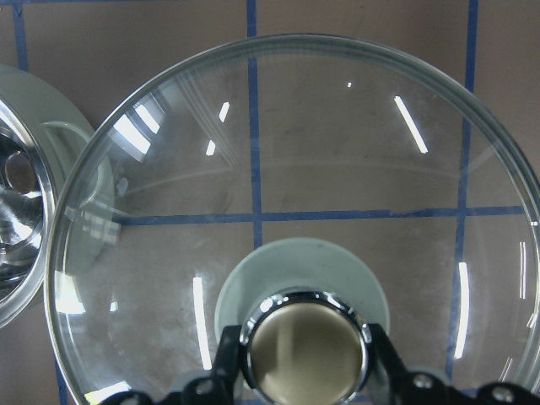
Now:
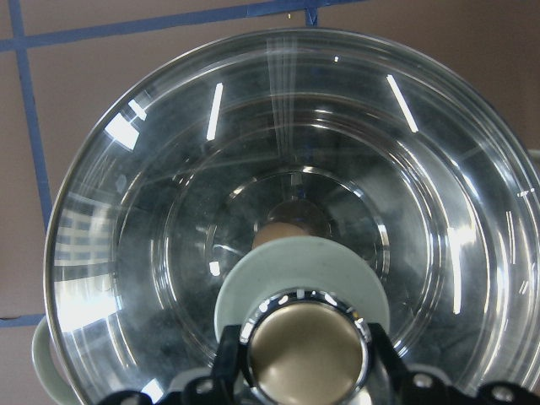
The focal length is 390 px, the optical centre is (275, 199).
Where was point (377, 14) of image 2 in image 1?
[66, 14]
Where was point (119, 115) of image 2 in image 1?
moved
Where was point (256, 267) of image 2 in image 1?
moved
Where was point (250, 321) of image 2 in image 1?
moved
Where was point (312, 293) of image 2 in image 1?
moved
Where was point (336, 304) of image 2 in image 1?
moved
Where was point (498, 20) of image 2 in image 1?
[155, 28]
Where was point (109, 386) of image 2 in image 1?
out of view
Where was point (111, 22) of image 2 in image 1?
out of view
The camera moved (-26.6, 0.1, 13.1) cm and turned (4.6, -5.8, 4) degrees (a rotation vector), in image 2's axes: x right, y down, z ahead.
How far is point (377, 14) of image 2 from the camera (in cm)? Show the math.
Same point in image 1: (66, 14)
Lens distortion: small
With the camera's turn undone = (66, 14) rotated by (-4.6, 5.8, -4) degrees = (110, 71)
Disparity in x = 110 − 377 = -267 px
Pixels from centre = 110 − 275 = -165 px
Depth = (focal length × move right − pixels from centre × move ahead) ÷ disparity = (390 × (-26.6) − (-165) × 13.1) ÷ (-267) = (-10374 − (-2161.5)) ÷ (-267) = -8212.5 ÷ (-267) = 30.8 cm
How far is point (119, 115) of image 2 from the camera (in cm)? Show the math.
Same point in image 1: it moved, so can't triangulate
Estimated depth ≈ 19.1 cm
